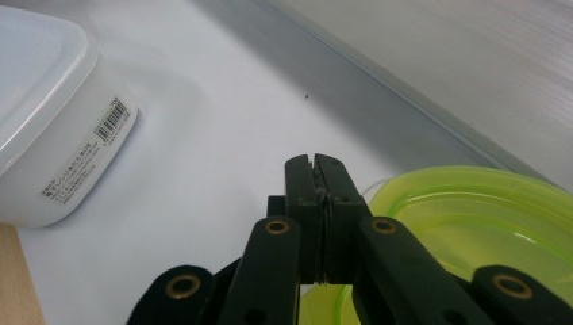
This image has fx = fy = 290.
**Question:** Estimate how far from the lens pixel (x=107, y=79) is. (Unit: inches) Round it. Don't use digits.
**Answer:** Seven inches

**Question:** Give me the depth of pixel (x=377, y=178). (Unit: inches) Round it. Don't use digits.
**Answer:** Seven inches

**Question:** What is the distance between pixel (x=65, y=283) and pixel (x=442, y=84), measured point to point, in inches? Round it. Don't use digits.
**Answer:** Ten inches

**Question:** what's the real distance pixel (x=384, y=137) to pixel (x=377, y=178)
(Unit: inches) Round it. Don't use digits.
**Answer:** One inch

